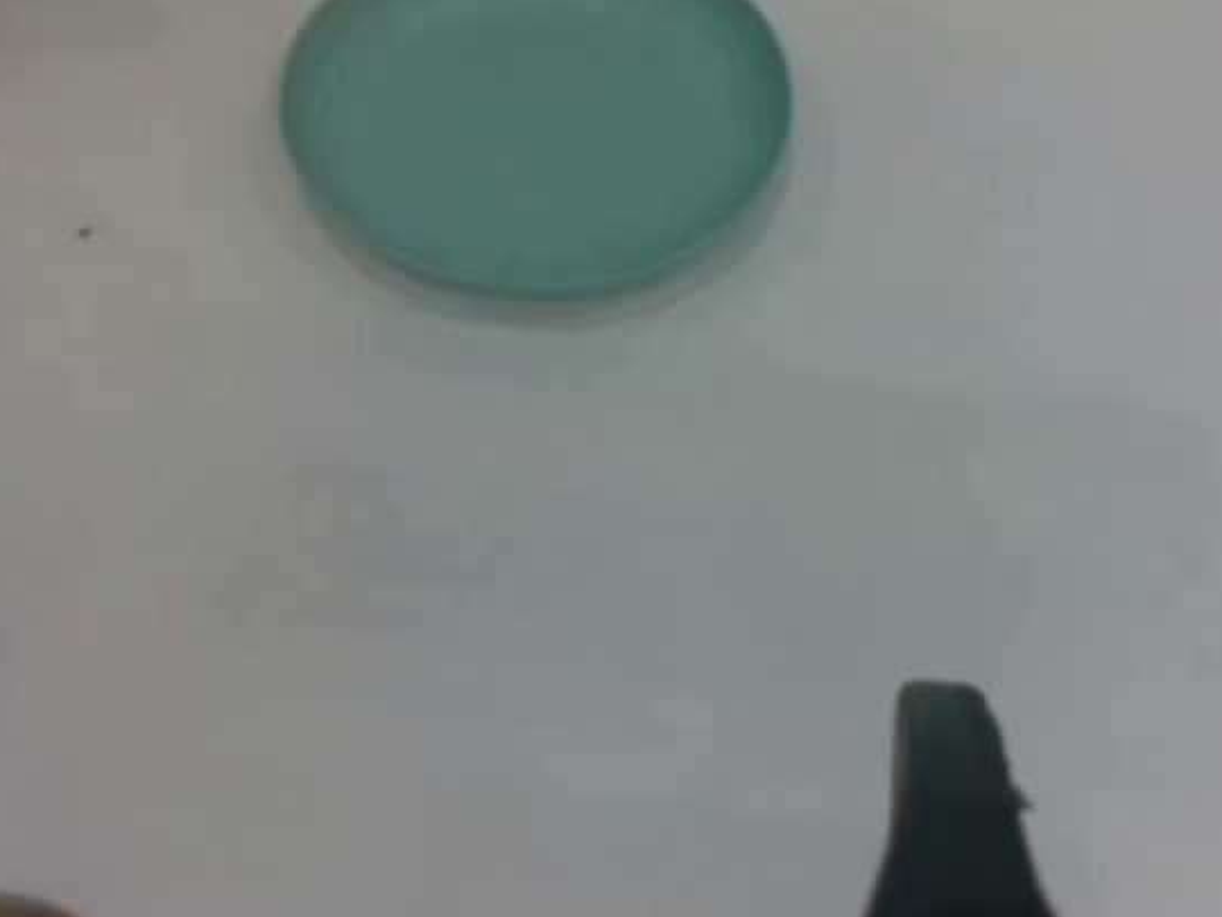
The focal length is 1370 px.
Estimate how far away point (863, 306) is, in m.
0.529
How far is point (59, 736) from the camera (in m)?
0.428
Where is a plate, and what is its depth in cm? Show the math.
Position in the image: (537, 105)
Edge pixels: (279, 109), (790, 109)
Size in the image = 790 − 279 = 511 px
Real size ≈ 20.3 cm
Depth = focal length × real size ÷ size in the image = 1370 × 20.3 ÷ 511 = 54.4 cm
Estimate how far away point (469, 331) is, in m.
0.513
